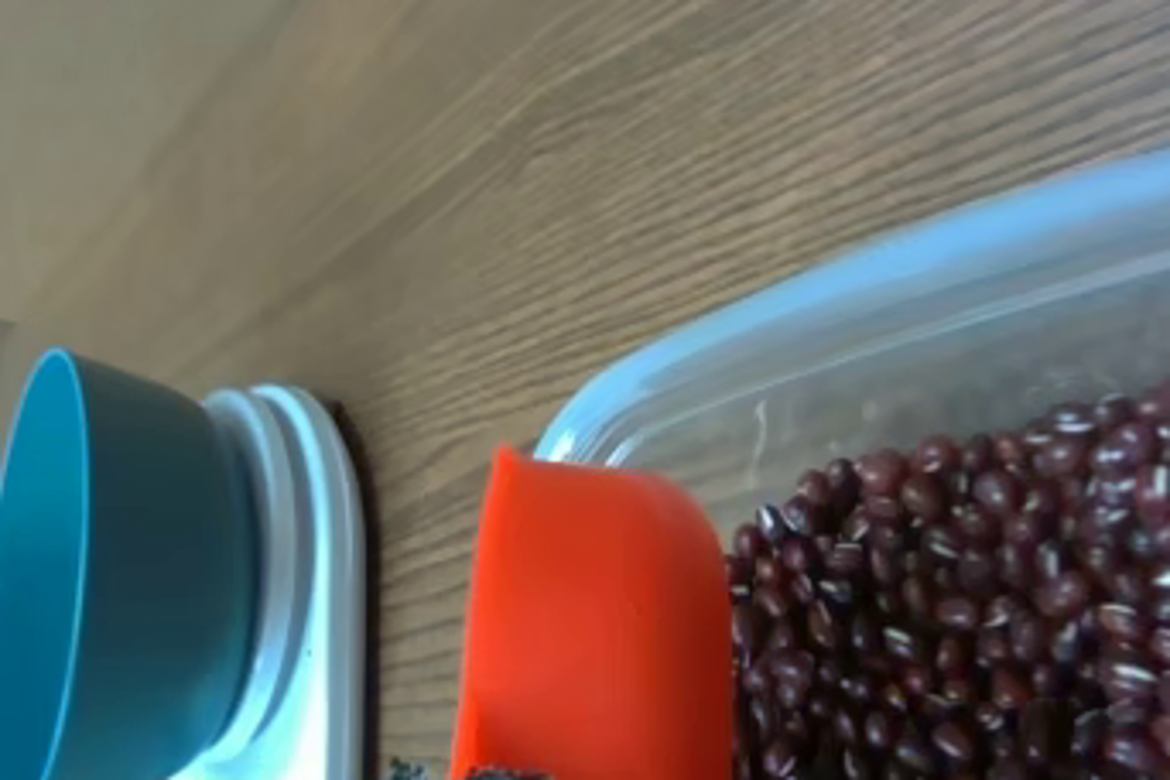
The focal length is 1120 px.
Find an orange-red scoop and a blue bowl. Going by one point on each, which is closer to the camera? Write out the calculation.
Orange-red scoop: pixel (596, 634), depth ≈ 12.2 cm
Blue bowl: pixel (124, 542), depth ≈ 33.4 cm
Depths: 12.2 < 33.4
Closer to the camera: orange-red scoop
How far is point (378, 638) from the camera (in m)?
0.385
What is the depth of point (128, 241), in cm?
75.8
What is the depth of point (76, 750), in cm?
33.4
